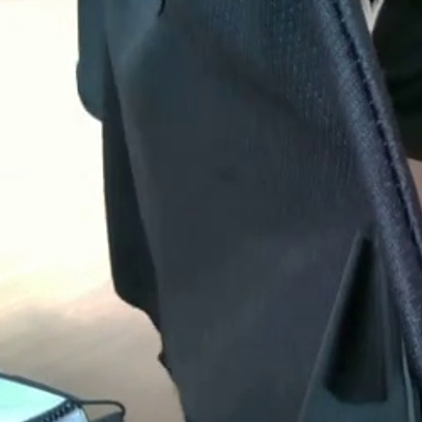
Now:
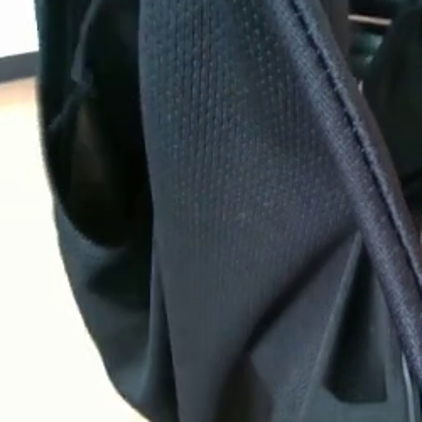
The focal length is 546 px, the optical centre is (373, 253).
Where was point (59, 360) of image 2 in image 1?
[34, 236]
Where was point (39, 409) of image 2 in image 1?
[19, 284]
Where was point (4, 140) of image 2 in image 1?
out of view
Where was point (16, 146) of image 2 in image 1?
out of view
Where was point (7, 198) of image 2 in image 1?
out of view
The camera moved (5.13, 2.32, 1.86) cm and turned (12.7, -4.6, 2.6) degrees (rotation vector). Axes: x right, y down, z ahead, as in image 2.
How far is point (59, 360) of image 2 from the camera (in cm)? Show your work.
In image 1: (34, 236)
Lens distortion: too large to triangulate
Estimated depth ≈ 113.4 cm
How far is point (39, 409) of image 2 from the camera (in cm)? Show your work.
In image 1: (19, 284)
Lens distortion: too large to triangulate
Estimated depth ≈ 106.8 cm
